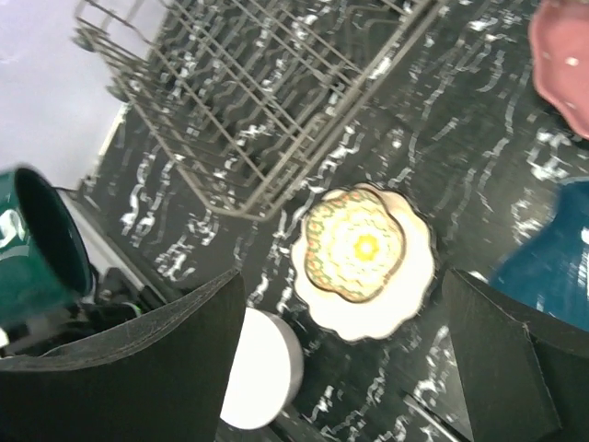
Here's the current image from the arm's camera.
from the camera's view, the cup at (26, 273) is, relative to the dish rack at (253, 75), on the left.
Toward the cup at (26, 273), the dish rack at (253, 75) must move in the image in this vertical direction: down.
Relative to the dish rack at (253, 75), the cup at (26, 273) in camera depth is closer.
